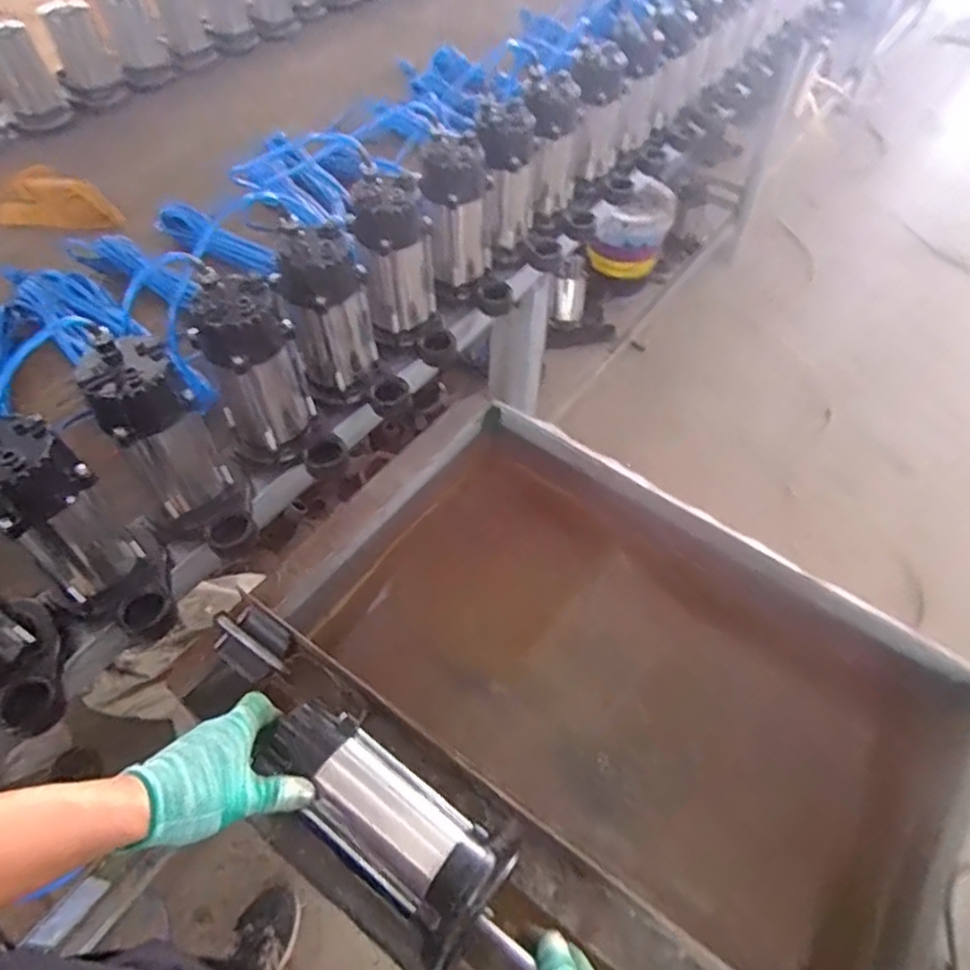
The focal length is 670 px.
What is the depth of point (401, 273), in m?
0.88
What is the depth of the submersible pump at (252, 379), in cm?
79.8
